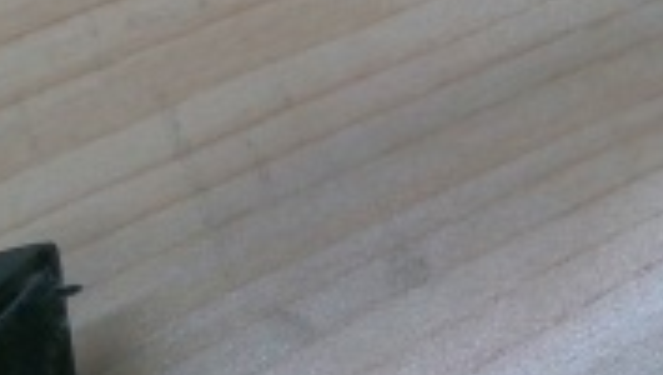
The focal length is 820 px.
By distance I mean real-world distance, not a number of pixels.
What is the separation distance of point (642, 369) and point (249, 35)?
0.238ft

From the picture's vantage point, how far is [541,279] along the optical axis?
102mm

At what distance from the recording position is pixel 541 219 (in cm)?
10.6

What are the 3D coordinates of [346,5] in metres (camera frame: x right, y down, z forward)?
(0.003, -0.028, 0.125)

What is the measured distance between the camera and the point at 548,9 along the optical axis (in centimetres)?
12.2

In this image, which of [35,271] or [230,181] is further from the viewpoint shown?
[230,181]

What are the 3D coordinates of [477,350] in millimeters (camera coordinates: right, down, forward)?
(18, 20, 98)

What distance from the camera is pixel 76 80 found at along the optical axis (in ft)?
0.399

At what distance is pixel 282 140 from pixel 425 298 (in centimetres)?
3.0

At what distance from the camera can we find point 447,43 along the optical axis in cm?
12.1

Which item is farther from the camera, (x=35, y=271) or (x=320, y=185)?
(x=320, y=185)

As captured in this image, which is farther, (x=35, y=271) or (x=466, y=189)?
(x=466, y=189)

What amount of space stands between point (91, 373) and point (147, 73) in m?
0.045

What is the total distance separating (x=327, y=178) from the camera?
0.111 meters

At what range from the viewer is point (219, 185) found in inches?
4.40

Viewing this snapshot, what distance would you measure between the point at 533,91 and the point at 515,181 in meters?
0.015

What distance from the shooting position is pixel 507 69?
0.118m

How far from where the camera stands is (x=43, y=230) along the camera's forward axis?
110mm

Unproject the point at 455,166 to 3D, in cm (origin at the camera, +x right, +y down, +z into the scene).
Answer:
(1.7, -0.3, 11.1)

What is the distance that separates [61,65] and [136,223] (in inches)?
1.17

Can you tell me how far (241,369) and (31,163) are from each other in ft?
0.141
